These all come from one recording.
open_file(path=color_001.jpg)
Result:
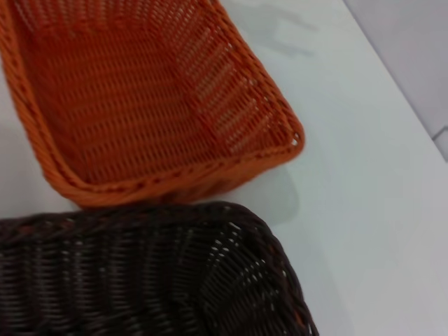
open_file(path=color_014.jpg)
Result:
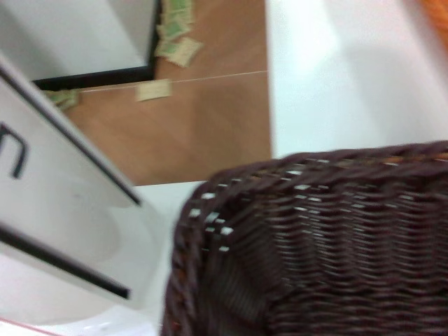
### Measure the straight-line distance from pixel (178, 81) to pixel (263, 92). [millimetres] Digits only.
265

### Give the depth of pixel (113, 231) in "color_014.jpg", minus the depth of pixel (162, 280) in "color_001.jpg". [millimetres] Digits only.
330

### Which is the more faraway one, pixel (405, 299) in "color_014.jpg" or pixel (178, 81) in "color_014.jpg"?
pixel (178, 81) in "color_014.jpg"

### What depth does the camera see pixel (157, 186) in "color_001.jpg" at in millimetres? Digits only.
278

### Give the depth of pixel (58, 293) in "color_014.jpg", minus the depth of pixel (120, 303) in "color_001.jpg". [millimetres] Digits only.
266

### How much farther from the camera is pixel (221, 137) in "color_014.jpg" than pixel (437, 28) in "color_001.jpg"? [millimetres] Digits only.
613

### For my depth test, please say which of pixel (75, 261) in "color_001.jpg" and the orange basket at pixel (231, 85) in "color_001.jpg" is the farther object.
orange basket at pixel (231, 85) in "color_001.jpg"

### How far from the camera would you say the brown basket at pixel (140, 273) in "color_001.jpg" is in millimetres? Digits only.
295

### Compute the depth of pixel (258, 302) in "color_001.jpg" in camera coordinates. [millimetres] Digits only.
276

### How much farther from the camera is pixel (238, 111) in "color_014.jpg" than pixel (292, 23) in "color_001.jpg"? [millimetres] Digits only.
565

